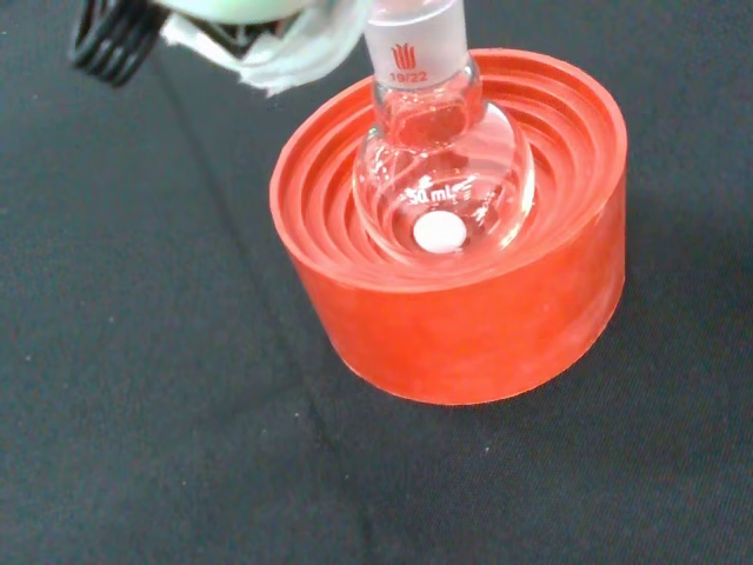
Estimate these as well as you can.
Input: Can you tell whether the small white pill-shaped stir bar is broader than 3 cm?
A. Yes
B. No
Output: B. No
